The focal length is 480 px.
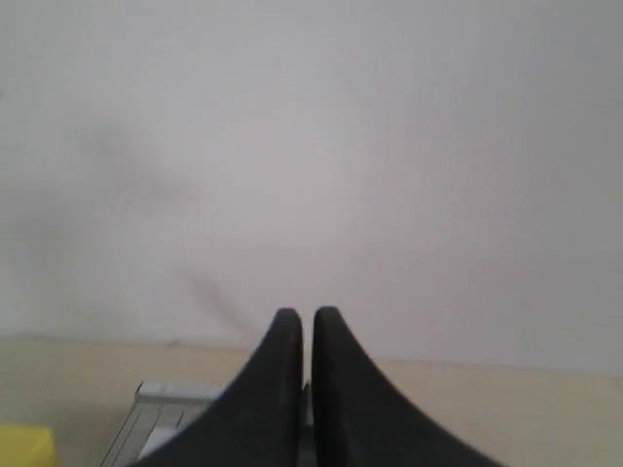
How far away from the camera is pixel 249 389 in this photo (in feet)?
0.26

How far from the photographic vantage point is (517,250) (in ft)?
2.00

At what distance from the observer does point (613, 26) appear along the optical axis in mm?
517

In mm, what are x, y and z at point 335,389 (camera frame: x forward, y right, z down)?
(80, 4, 30)

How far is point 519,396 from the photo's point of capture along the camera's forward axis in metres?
0.61

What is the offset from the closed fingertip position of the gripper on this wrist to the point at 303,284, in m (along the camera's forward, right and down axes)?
(0.524, -0.009, 0.066)

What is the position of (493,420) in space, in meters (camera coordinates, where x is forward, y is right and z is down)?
(0.564, 0.213, 0.243)

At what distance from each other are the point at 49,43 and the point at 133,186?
0.19 m

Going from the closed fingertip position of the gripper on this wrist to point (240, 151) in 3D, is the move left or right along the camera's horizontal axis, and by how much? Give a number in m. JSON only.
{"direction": "left", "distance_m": 0.084}

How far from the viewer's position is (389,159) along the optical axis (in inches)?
22.79

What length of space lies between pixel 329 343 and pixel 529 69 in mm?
532

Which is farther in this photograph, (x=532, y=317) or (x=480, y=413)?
(x=532, y=317)

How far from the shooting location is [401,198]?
1.955 ft

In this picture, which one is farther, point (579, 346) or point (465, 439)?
point (579, 346)

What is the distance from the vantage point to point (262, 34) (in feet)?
1.77

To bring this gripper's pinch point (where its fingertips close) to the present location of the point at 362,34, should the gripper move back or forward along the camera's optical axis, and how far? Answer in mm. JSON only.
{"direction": "forward", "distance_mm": 413}

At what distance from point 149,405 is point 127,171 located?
0.28 m

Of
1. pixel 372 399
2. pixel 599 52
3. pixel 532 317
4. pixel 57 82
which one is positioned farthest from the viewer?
pixel 532 317

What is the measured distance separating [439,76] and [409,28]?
0.06 m

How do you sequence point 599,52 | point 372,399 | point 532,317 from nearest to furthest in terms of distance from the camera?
point 372,399 → point 599,52 → point 532,317

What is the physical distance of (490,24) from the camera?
523 millimetres

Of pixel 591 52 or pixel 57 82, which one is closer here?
pixel 591 52

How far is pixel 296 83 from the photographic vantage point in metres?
0.56

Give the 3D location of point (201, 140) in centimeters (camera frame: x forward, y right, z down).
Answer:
(58.5, -13.2, -8.7)

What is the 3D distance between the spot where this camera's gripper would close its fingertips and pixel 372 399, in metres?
0.04

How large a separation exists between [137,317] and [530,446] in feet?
1.69

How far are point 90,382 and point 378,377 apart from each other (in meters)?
0.62
